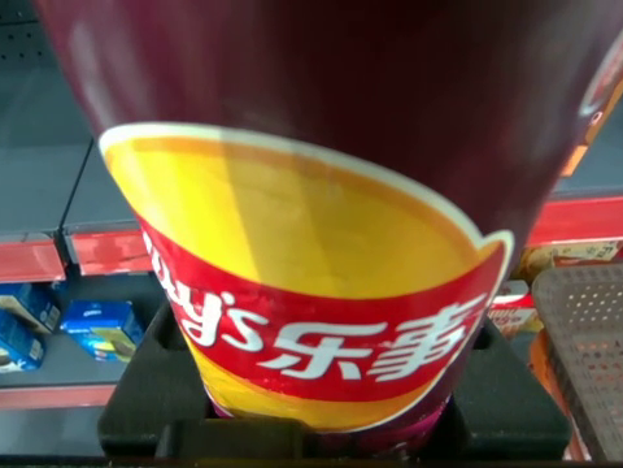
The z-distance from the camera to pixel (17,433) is 38.8 inches.
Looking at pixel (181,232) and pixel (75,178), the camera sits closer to pixel (181,232).
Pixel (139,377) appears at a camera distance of 3.2 inches.
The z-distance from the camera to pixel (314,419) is 2.7 inches.
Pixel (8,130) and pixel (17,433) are 35.2 inches apart.
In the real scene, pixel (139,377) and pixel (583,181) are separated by 15.9 inches, point to point.
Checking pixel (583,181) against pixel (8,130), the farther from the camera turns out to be pixel (8,130).
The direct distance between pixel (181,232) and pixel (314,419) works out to 1.6 inches.
